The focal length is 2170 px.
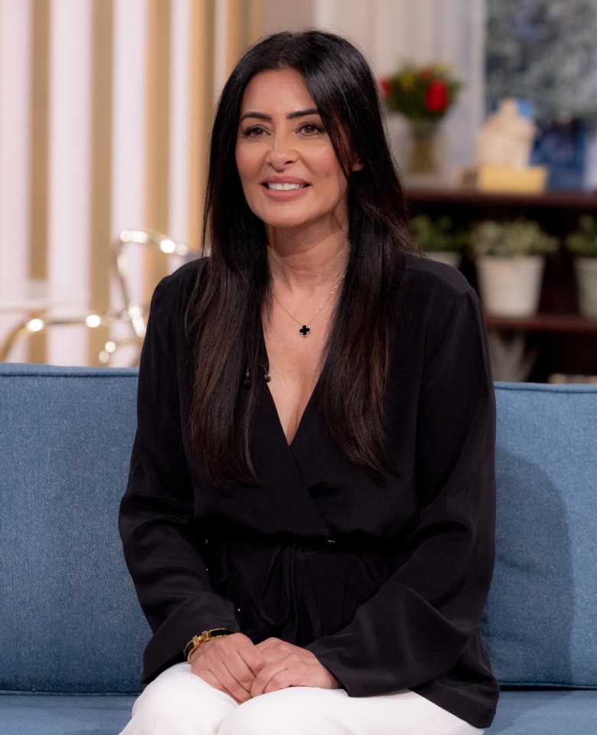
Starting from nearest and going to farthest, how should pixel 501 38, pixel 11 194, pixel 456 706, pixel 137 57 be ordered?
pixel 456 706 → pixel 11 194 → pixel 137 57 → pixel 501 38

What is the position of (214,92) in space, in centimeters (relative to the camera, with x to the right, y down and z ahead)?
(-42, -136, 1073)

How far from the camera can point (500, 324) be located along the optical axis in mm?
10258

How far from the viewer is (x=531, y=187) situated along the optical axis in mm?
10500

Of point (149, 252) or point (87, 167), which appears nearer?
point (87, 167)

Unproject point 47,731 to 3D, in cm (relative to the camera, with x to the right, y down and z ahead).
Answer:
(-36, 53, 315)

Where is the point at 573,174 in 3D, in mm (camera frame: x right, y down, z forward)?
(1566, -1095, 12320)

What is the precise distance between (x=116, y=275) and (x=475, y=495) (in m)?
4.51

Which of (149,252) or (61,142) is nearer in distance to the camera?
(61,142)

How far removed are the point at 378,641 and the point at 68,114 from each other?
16.0 ft

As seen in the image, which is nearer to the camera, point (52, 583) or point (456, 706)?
point (456, 706)

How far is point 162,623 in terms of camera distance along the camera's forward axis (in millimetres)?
3080

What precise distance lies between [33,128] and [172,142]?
2.63 metres

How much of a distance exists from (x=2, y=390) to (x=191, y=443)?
61 cm

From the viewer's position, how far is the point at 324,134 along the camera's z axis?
320 cm

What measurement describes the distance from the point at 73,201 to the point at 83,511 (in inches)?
165

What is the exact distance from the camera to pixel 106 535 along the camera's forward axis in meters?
3.64

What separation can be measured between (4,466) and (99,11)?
14.4ft

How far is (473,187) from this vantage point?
419 inches

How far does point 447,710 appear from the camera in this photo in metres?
2.90

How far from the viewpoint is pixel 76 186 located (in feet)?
25.4

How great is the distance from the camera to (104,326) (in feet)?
26.9

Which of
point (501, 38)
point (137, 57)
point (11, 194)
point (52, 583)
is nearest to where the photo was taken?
point (52, 583)
